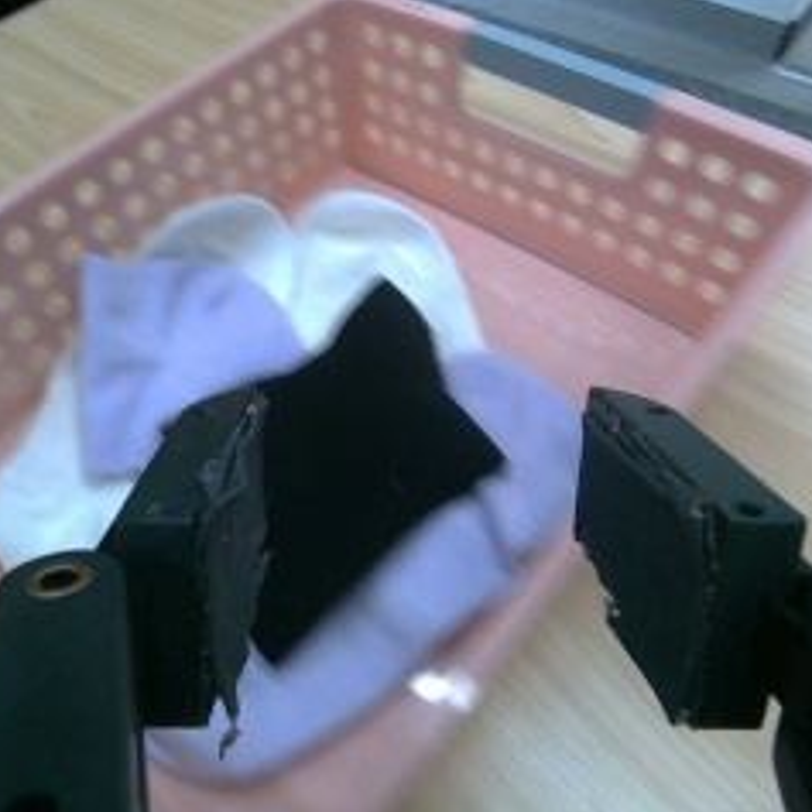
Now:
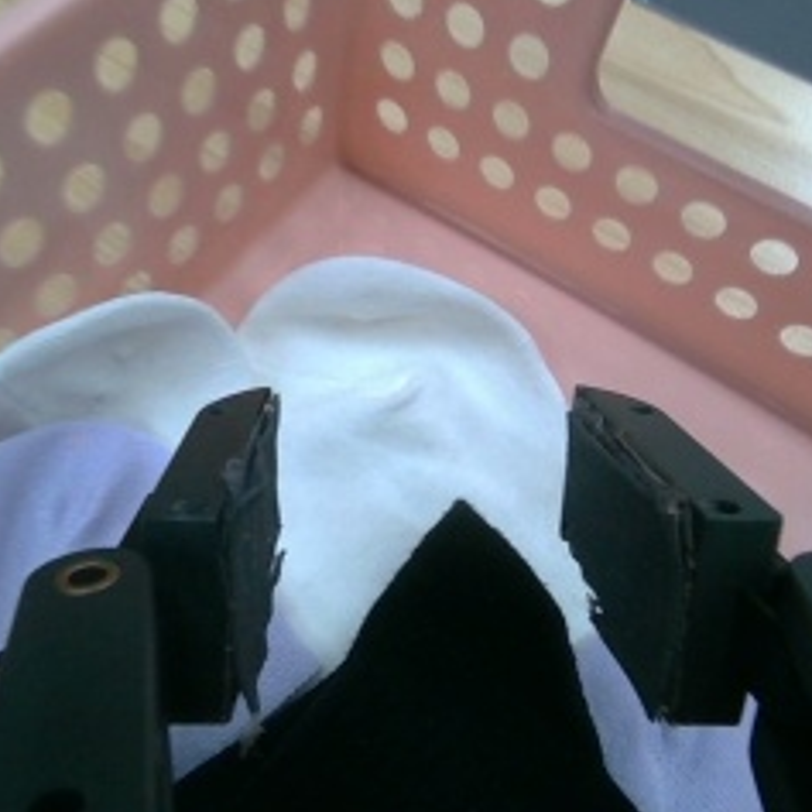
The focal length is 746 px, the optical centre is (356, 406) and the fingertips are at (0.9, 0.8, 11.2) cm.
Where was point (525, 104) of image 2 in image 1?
[431, 118]
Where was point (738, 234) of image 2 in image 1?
[529, 169]
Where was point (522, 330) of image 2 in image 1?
[434, 230]
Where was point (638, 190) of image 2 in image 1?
[484, 152]
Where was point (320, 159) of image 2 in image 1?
[338, 159]
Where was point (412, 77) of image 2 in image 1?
[381, 111]
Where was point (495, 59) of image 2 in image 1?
[415, 97]
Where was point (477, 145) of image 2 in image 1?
[414, 143]
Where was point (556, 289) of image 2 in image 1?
[458, 217]
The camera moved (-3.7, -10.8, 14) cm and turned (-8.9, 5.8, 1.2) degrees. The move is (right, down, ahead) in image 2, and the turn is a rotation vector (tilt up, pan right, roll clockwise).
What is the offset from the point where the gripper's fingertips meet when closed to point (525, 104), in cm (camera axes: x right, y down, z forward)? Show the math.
Match in image 1: (431, 118)
Lens distortion: small
Without the rotation = (431, 118) rotated by (8.9, -5.8, -1.2) degrees = (350, -24)
Parallax in x = 350 - 525 = -175 px
Pixels from centre = 350 - 356 = -6 px
Depth = (focal length * move right - pixels from centre * move ahead) / parallax = (746 * (-3.7) - (-6) * 14) / (-175) = (-2760.2 - (-84)) / (-175) = -2676.2 / (-175) = 15.3 cm
Right of the camera = (x - centre x) * depth / focal length = (525 - 356) * 15.3 / 746 = 3.5 cm
Down from the camera = (y - centre y) * depth / focal length = (104 - 406) * 15.3 / 746 = -6.2 cm
Offset = (right, down, depth) - fingertips = (3.5, -6.2, 15.3) - (0.9, 0.8, 11.2) = (2.6, -7.0, 4.1) cm
If I closed now, would that point be between the fingertips? no
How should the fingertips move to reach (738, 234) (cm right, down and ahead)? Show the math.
Match in image 1: (529, 169)
Lens distortion: small
Without the rotation = (529, 169) rotated by (8.9, -5.8, -1.2) degrees = (453, 36)
Parallax in x = 453 - 738 = -285 px
Pixels from centre = 453 - 356 = 97 px
Depth = (focal length * move right - pixels from centre * move ahead) / parallax = (746 * (-3.7) - 97 * 14) / (-285) = (-2760.2 - 1358) / (-285) = -4118.2 / (-285) = 14.4 cm
Right of the camera = (x - centre x) * depth / focal length = (738 - 356) * 14.4 / 746 = 7.4 cm
Down from the camera = (y - centre y) * depth / focal length = (234 - 406) * 14.4 / 746 = -3.3 cm
Offset = (right, down, depth) - fingertips = (7.4, -3.3, 14.4) - (0.9, 0.8, 11.2) = (6.5, -4.1, 3.2) cm
If I closed now, would that point be between the fingertips? no
